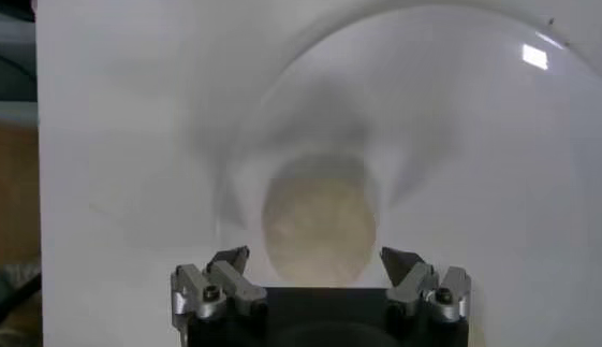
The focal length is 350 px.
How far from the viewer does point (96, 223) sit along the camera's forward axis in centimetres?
26.9

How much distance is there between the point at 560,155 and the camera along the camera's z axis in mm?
268

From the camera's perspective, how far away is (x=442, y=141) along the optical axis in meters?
0.268

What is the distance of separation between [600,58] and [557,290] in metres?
0.187

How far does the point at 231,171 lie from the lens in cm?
24.7

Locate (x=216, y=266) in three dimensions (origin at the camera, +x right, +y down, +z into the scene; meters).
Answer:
(-0.042, 0.046, 0.174)

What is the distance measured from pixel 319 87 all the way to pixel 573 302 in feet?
0.863

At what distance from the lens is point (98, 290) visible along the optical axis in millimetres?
271

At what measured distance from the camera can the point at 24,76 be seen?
0.780 metres

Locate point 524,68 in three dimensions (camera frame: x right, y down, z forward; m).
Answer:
(0.163, -0.077, 0.255)

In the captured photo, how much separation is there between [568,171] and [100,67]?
36.7cm

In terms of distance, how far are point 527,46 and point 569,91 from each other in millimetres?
46

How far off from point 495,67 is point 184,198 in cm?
25.3

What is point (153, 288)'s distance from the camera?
0.895 ft

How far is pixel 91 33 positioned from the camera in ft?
0.862

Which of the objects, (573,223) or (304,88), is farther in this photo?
(573,223)

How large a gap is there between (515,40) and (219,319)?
0.264 m

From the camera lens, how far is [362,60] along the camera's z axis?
252 mm

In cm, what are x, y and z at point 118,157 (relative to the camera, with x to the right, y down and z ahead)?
(-14.0, -1.2, 26.8)
